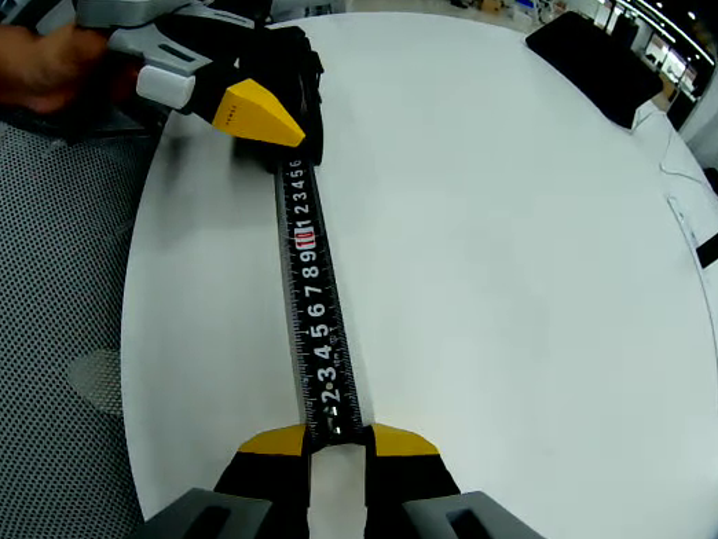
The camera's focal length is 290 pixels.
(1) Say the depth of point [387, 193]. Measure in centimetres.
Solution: Approximately 17.8 cm.
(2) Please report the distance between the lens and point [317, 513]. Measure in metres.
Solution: I'd estimate 0.106 m.
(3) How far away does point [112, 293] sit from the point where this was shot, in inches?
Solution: Depth: 6.3 in.
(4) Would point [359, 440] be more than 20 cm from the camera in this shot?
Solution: Nope
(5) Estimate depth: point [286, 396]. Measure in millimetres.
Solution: Roughly 130 mm.
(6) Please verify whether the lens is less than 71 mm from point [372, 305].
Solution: Nope
